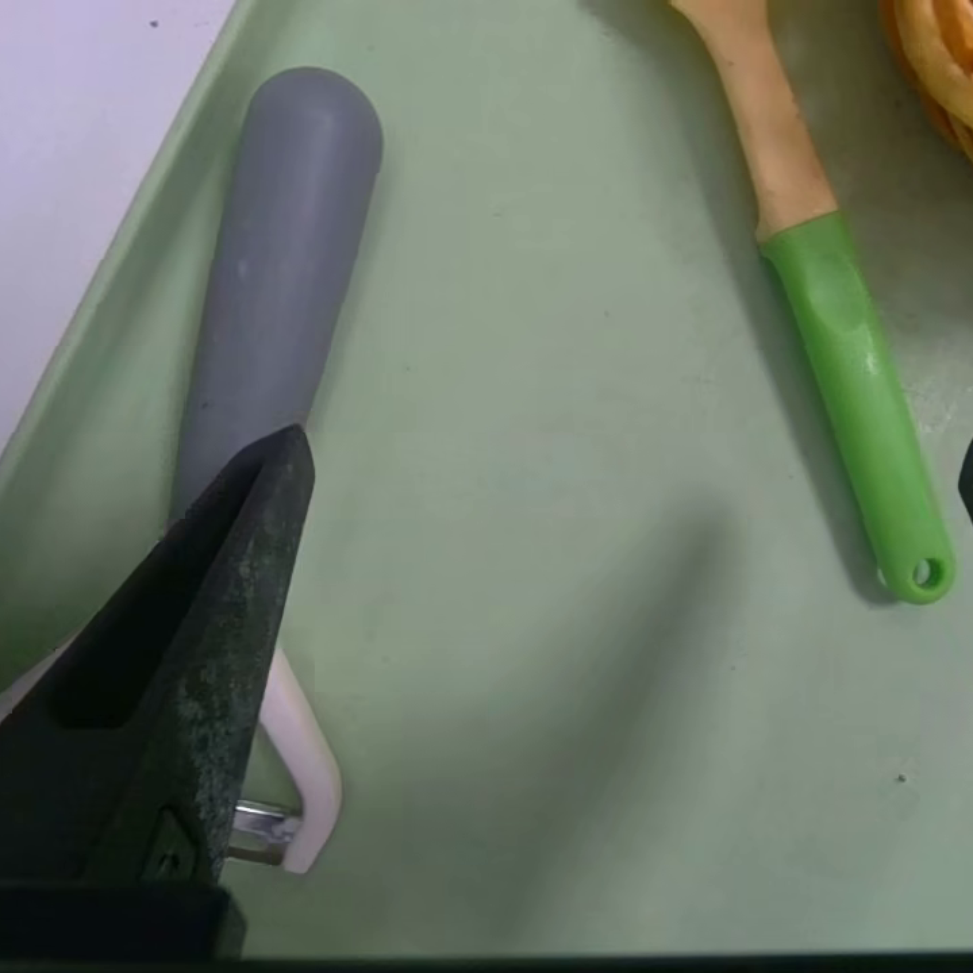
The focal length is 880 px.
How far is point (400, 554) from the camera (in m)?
0.170
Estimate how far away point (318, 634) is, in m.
0.169
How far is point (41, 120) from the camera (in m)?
0.166
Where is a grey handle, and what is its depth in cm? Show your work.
Pixel: (307, 164)
Edge pixels: (207, 285), (336, 314)
Span in the image = √((336 − 207)² + (314 − 285)²) = 132 px
Actual span ≈ 2.2 cm
Depth = focal length × actual span ÷ span in the image = 880 × 2.2 ÷ 132 = 14.7 cm
